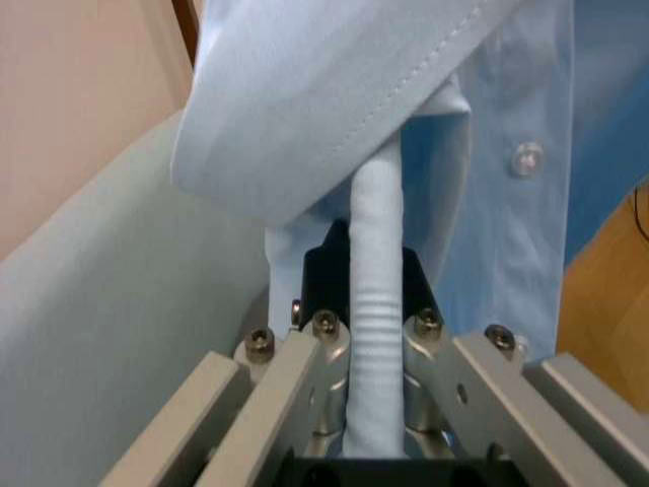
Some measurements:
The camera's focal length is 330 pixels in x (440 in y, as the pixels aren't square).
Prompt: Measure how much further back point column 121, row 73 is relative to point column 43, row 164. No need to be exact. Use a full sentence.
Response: How much farther point column 121, row 73 is than point column 43, row 164 from the camera: 13 cm.

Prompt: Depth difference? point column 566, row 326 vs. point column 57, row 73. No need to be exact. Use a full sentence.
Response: From the camera, point column 566, row 326 is more distant than point column 57, row 73 by 46 cm.

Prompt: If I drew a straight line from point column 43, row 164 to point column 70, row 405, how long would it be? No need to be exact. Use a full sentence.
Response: As the crow flies, point column 43, row 164 to point column 70, row 405 is 30 cm.

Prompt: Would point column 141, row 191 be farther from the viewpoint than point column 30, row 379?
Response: yes

